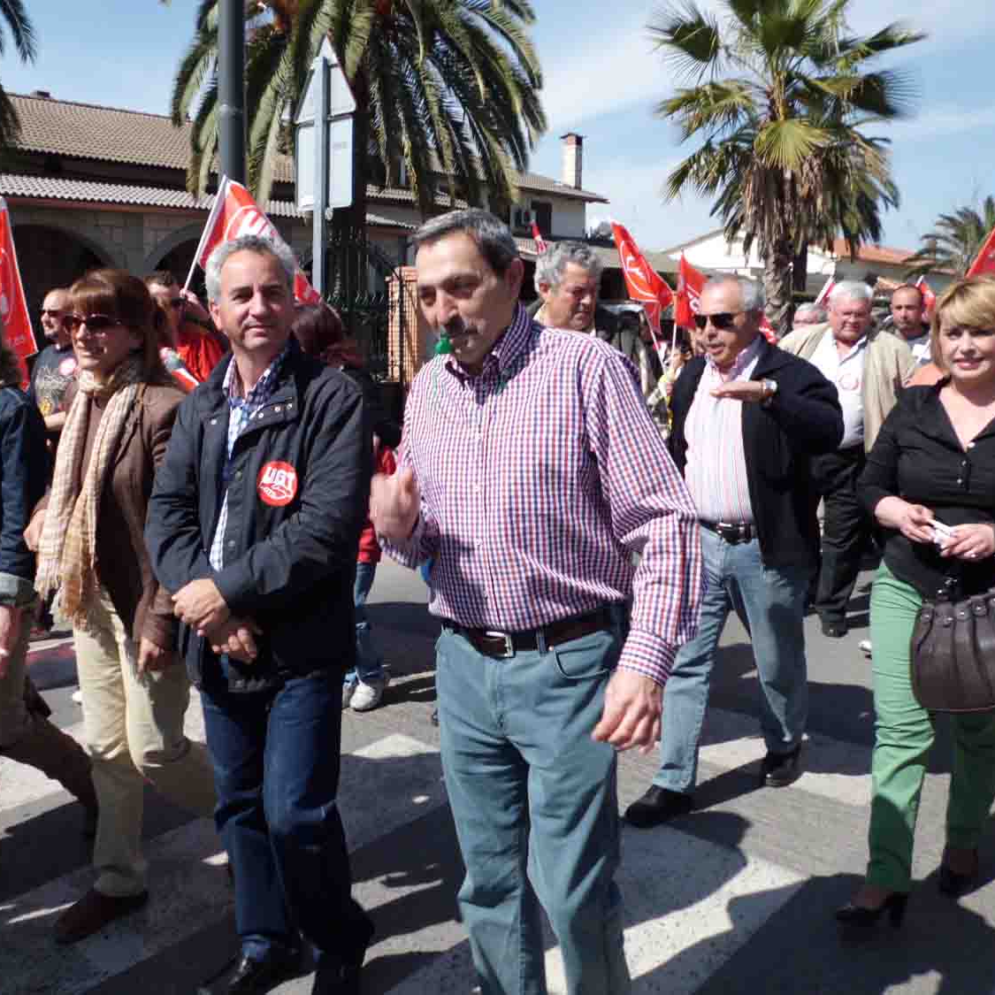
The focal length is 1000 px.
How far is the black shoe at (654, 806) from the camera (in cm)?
316.6
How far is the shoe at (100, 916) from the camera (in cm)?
259.7
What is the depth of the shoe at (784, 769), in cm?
347.2
